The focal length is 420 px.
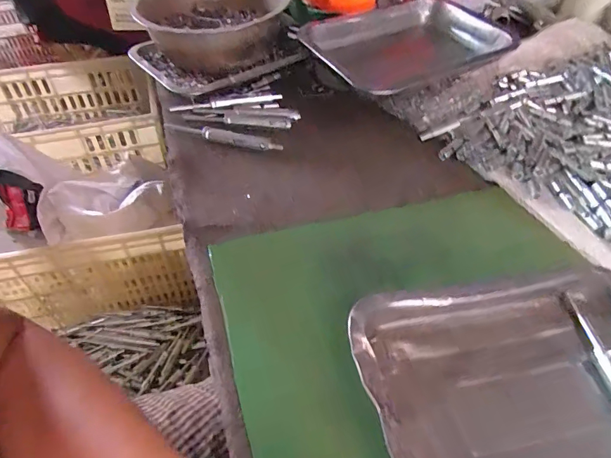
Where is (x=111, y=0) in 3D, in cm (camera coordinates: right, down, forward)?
(-33.5, -39.2, 70.0)

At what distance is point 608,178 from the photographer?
49.0cm

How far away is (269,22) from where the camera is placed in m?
0.565

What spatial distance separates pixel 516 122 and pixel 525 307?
0.269m

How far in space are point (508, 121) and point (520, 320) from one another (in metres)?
0.284

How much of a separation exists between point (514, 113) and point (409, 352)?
1.227 ft

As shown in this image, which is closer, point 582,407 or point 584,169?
point 582,407

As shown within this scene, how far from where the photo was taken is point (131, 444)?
0.851 ft

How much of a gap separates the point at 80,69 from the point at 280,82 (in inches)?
33.17

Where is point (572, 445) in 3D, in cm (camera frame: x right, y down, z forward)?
(19.3, 15.7, 32.2)

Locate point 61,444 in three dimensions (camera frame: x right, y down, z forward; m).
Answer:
(-0.151, 0.133, 0.252)

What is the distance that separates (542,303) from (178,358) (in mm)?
731

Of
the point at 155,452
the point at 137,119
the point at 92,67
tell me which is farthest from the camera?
the point at 92,67

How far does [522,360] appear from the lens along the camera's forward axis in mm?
362

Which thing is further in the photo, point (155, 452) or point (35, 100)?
point (35, 100)

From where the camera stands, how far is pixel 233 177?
1.588ft

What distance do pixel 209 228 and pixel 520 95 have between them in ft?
1.499

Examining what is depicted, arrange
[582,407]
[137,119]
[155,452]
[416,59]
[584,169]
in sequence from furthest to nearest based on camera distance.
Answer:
[137,119] > [416,59] > [584,169] > [582,407] > [155,452]

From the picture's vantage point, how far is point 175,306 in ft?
3.216

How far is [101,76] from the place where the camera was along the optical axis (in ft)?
4.007

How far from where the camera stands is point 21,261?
0.765 meters

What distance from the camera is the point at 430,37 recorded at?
652 millimetres

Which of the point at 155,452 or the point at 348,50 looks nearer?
the point at 155,452
